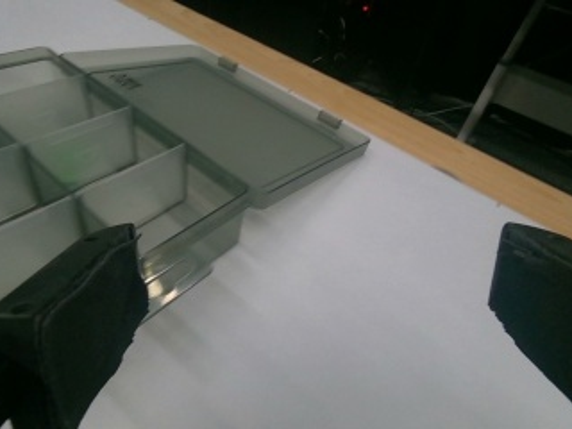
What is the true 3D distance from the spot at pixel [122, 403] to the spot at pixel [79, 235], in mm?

78 mm.

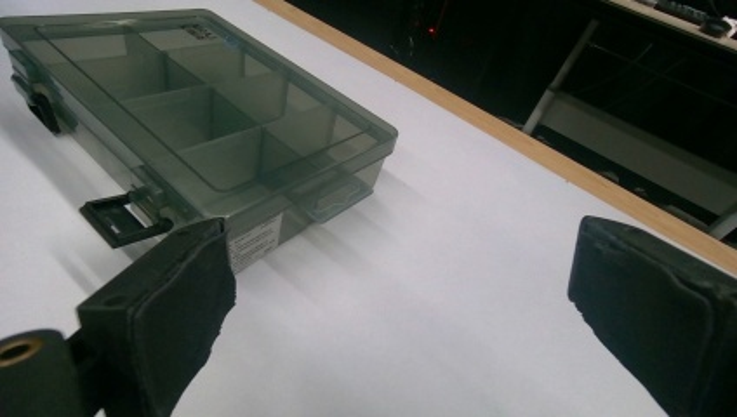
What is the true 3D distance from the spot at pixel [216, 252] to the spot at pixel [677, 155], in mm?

1822 mm.

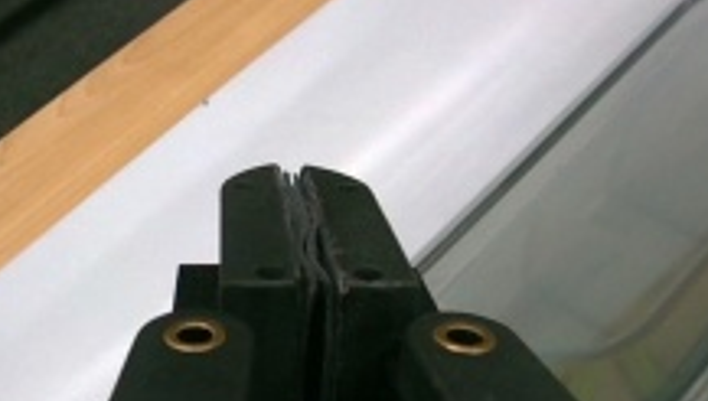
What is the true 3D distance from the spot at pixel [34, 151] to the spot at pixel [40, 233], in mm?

59 mm.

